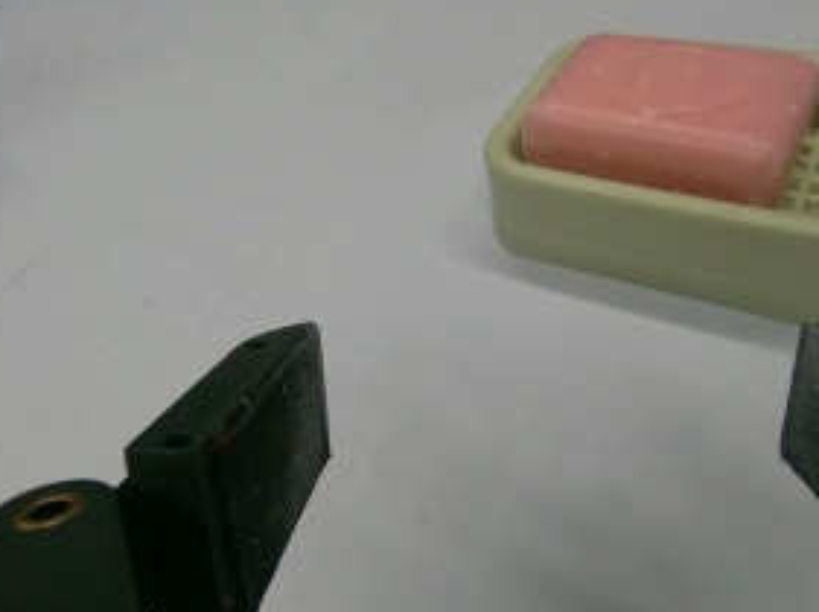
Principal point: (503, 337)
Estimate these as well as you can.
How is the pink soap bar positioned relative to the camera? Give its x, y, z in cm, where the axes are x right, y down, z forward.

(4.4, -6.3, 17.7)

